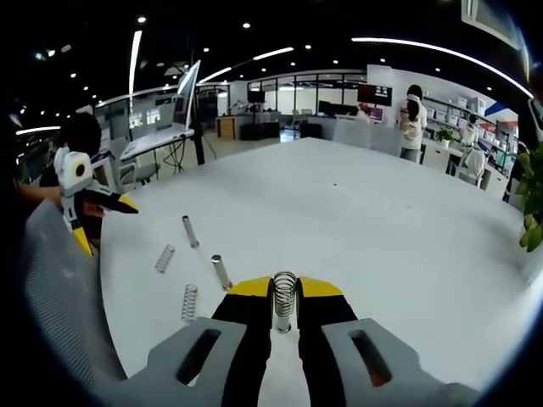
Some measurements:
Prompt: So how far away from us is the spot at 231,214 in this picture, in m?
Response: 0.365

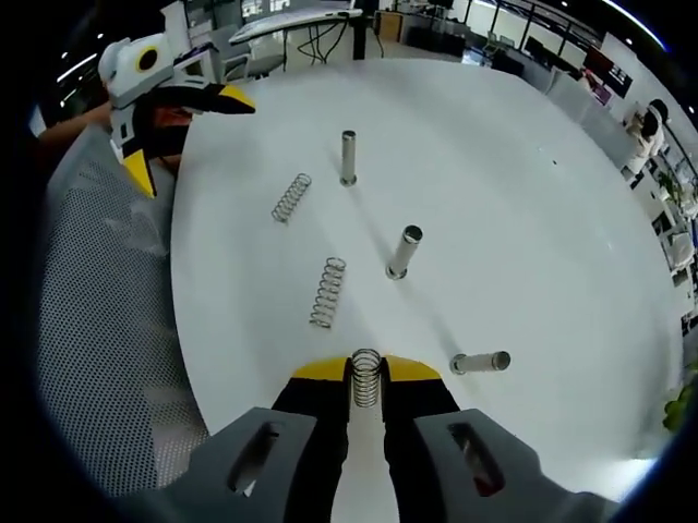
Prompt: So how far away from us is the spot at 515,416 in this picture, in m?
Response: 0.125

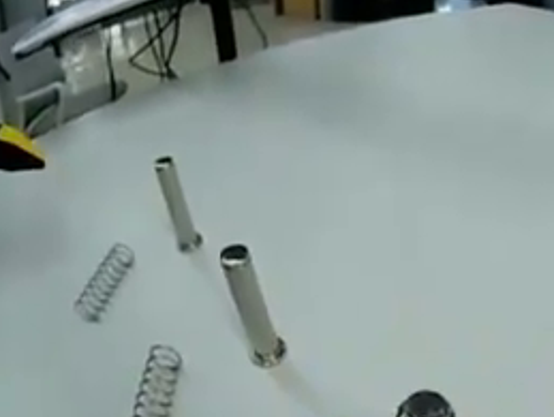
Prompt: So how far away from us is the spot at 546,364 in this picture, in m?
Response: 0.156

